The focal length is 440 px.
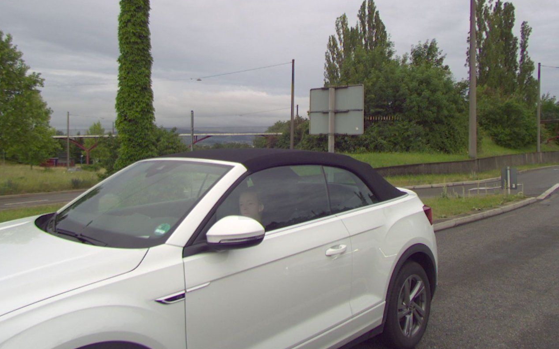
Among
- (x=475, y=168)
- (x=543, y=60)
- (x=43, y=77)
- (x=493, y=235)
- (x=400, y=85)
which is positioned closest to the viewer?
(x=493, y=235)

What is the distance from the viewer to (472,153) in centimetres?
2956

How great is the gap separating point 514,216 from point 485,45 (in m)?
64.3

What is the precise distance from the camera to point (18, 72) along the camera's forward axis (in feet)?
95.9

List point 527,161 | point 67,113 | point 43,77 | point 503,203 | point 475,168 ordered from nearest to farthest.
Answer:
1. point 503,203
2. point 475,168
3. point 43,77
4. point 527,161
5. point 67,113

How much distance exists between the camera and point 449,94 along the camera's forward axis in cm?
3366

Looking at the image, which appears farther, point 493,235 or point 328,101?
point 328,101

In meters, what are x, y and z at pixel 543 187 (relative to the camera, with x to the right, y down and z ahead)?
(11.89, 0.55, 20.82)

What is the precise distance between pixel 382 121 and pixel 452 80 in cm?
618

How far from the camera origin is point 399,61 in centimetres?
4112

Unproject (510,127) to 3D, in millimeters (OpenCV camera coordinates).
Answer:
(23726, -4767, 46909)

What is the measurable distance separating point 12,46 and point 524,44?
76.6m

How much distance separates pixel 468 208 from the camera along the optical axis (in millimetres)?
11350

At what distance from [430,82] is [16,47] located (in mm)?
29766

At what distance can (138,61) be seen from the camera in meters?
13.9

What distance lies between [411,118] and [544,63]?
2994 centimetres

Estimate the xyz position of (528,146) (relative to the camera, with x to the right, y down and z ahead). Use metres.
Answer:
(29.87, -3.30, 55.19)

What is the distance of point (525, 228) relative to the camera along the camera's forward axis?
9330mm

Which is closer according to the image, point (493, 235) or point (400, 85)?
point (493, 235)

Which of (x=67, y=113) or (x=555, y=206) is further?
(x=67, y=113)

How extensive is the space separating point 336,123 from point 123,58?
23.6ft

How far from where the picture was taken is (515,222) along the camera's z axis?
1036 centimetres

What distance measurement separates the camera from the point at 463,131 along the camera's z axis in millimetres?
33359
